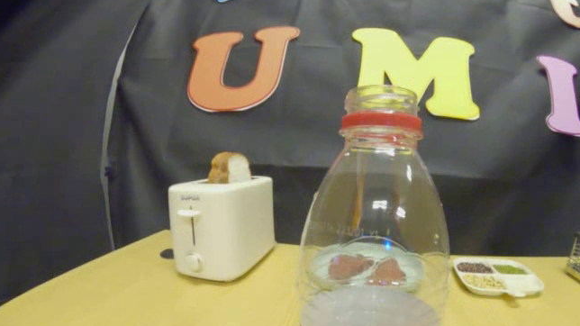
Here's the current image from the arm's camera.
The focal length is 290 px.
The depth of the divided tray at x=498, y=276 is 36.8 cm.
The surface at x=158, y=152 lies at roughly 79.3 cm from the camera.
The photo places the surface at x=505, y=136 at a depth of 62.6 cm.
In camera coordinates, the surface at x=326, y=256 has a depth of 8.8 cm.
